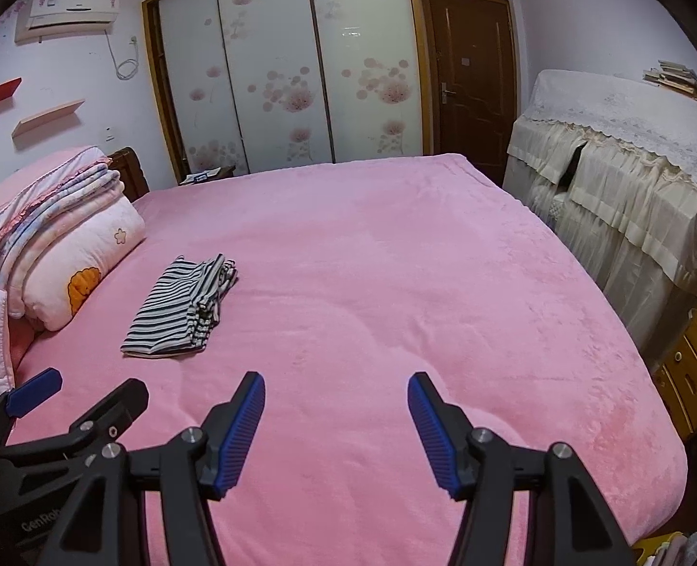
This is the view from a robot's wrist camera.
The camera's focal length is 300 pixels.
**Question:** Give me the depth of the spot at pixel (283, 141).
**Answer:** 205.5 centimetres.

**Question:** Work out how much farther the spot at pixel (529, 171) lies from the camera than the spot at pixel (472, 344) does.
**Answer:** 98.4 centimetres.

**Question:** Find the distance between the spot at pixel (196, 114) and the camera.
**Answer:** 189.4 centimetres.

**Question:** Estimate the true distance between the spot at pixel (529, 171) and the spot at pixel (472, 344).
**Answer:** 154.3 centimetres.

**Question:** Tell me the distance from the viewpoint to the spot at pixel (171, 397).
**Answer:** 40.8 centimetres.

